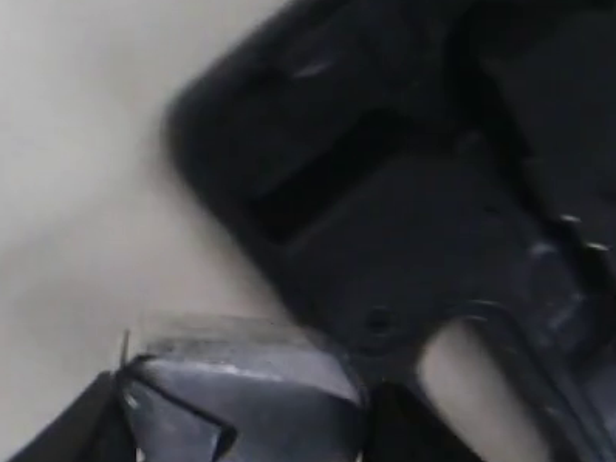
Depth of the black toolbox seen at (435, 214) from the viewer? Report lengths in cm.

Approx. 18 centimetres

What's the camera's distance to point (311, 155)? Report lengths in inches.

Approx. 7 inches

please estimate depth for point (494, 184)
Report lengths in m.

Approx. 0.19 metres

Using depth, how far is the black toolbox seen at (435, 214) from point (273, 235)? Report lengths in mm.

Approx. 40 millimetres

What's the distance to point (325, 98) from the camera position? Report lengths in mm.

Approx. 173 millimetres

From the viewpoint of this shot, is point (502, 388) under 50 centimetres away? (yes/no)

Yes

